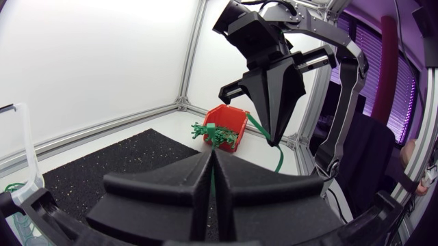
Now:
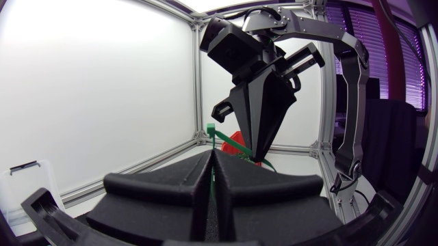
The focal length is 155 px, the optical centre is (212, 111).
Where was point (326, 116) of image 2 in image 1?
[311, 113]
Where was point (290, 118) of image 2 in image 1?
hidden
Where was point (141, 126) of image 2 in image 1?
[126, 80]
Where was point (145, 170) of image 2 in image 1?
[120, 129]
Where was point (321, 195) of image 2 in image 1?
hidden
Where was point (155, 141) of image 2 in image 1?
[137, 99]
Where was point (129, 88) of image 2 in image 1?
[123, 38]
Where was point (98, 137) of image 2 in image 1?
[81, 85]
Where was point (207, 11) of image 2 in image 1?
out of view
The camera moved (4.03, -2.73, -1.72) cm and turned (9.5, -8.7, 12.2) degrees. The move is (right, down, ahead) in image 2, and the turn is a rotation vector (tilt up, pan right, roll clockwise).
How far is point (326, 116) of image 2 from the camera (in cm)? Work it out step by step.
Same point in image 1: (311, 113)
Lens distortion: too large to triangulate
Estimated depth ≈ 58.7 cm
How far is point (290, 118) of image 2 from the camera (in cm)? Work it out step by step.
Same point in image 1: hidden, so can't triangulate
Estimated depth ≈ 71.3 cm
